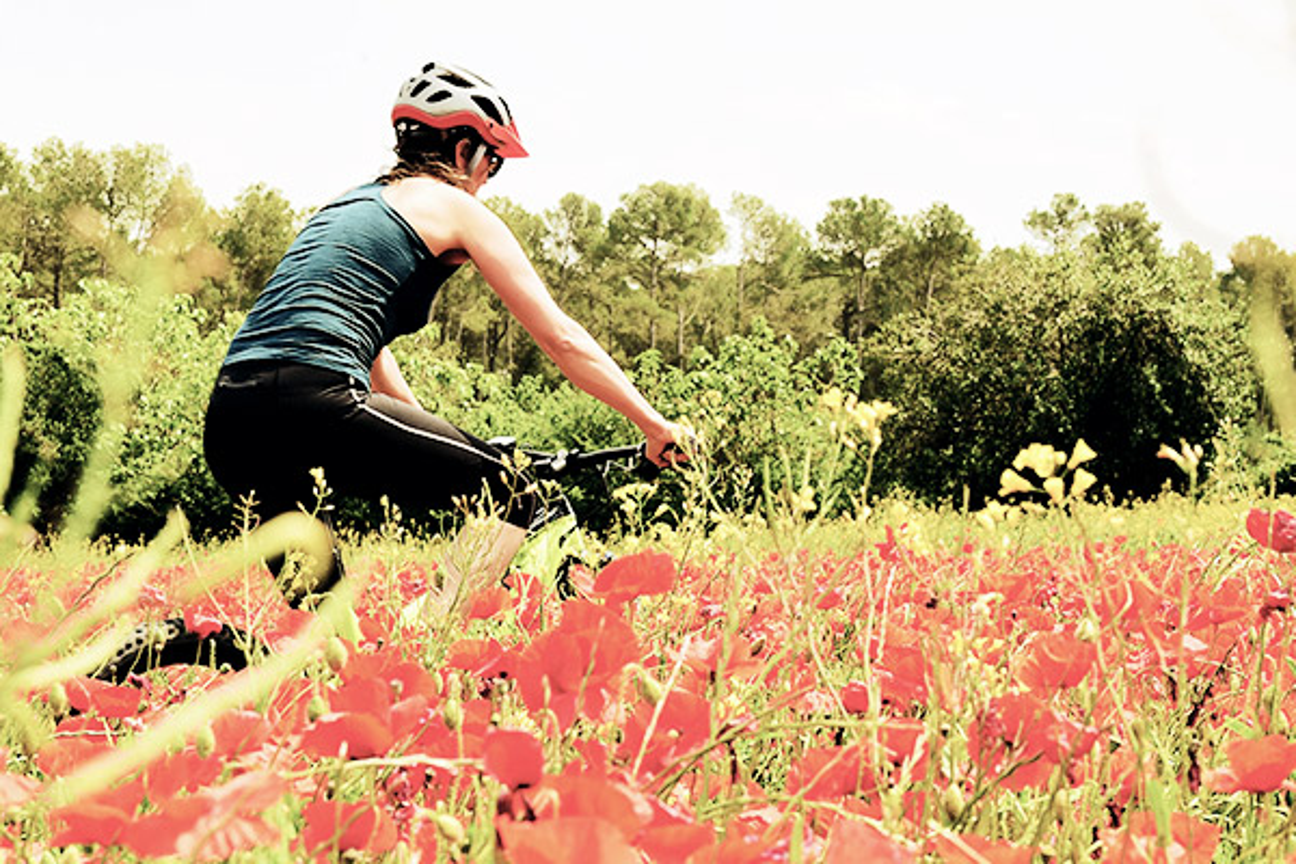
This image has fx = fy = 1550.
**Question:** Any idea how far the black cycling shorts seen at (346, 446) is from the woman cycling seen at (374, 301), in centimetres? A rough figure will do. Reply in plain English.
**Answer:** Straight-line distance, the black cycling shorts seen at (346, 446) to the woman cycling seen at (374, 301): 34 cm.

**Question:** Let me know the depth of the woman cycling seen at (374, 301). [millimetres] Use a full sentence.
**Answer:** Seen from the camera, the woman cycling seen at (374, 301) lies at a depth of 3291 mm.

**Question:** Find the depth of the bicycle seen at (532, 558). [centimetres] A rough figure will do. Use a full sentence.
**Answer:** Seen from the camera, the bicycle seen at (532, 558) lies at a depth of 321 cm.

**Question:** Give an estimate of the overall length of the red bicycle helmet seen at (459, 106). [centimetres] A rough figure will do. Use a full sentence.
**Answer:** Judging from the image, the red bicycle helmet seen at (459, 106) is about 31 cm long.

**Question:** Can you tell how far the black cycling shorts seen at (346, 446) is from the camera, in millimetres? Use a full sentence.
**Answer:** In this image, the depth of the black cycling shorts seen at (346, 446) is roughly 3138 mm.

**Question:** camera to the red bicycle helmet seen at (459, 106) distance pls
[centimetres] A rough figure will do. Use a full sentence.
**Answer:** In this image, the depth of the red bicycle helmet seen at (459, 106) is roughly 346 cm.

